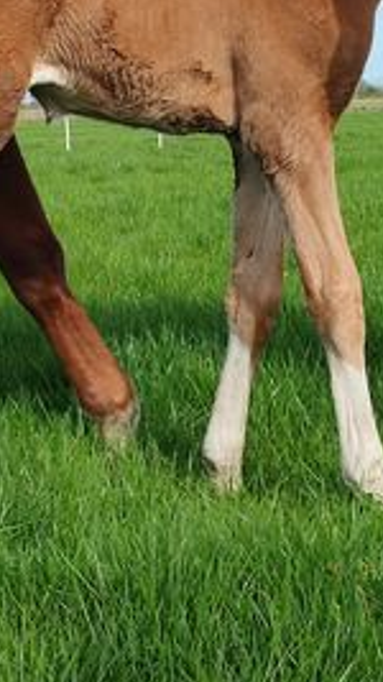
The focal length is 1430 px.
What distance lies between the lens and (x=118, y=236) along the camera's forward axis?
10.4 m

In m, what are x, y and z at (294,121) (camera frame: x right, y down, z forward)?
(0.27, -0.58, 3.76)

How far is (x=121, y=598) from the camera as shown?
9.42 feet

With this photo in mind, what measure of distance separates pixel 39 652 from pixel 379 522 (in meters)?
1.04

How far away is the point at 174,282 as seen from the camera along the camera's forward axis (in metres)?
8.10

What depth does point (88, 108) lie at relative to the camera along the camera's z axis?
153 inches

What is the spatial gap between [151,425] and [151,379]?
20.1 inches

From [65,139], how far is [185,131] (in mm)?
25591

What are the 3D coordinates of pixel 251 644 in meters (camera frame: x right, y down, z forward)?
(0.11, 0.57, 2.72)

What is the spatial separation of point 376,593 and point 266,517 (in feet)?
1.70

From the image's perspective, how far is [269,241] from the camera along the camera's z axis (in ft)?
13.9

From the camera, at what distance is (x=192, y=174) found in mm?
16893

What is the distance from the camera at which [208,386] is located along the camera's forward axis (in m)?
5.23

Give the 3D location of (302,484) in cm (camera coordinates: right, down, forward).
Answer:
(31, 39, 399)

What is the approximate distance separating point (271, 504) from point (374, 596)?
70 centimetres

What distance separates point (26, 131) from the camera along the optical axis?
1536 inches

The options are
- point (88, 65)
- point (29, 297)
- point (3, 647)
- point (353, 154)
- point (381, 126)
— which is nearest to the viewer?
point (3, 647)

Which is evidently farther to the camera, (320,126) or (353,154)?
(353,154)

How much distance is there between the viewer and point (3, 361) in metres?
5.94

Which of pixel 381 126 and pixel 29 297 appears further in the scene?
pixel 381 126

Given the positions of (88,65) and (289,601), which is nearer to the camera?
(289,601)

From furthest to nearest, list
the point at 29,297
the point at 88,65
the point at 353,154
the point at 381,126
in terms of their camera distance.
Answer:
the point at 381,126
the point at 353,154
the point at 29,297
the point at 88,65

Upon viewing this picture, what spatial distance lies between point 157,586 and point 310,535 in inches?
18.2
